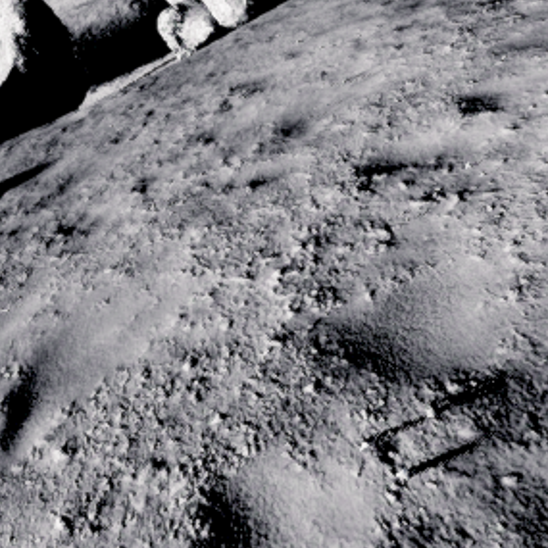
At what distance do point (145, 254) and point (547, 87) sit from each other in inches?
140

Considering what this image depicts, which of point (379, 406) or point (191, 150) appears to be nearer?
point (379, 406)

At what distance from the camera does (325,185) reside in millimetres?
5052

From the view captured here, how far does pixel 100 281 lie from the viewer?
5.45 metres

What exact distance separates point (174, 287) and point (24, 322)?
1.64m

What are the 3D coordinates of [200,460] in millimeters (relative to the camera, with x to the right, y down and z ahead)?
(-341, 892, 2880)

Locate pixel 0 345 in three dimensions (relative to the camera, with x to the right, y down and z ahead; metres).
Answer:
(-2.25, 0.61, 5.24)

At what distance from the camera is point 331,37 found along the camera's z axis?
10.2 meters

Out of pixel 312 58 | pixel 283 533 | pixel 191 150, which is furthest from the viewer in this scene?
pixel 312 58

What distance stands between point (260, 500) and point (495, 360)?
1.17 m

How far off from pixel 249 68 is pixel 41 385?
8219 mm

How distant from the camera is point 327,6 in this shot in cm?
1377

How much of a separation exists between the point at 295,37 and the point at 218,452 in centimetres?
1048

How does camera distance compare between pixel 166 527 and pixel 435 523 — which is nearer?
pixel 435 523

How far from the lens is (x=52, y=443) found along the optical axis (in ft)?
11.8

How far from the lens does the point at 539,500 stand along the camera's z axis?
6.43 feet

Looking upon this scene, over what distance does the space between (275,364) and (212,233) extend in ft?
7.22

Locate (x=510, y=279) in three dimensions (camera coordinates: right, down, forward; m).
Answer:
(1.18, 0.04, 3.00)

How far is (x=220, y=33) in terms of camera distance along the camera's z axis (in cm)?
2320

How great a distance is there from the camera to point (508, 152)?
162 inches

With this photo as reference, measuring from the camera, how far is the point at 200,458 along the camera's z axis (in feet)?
9.49

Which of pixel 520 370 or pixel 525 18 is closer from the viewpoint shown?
pixel 520 370

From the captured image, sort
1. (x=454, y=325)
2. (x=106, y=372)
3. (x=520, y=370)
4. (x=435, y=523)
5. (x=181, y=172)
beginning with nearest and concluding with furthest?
1. (x=435, y=523)
2. (x=520, y=370)
3. (x=454, y=325)
4. (x=106, y=372)
5. (x=181, y=172)
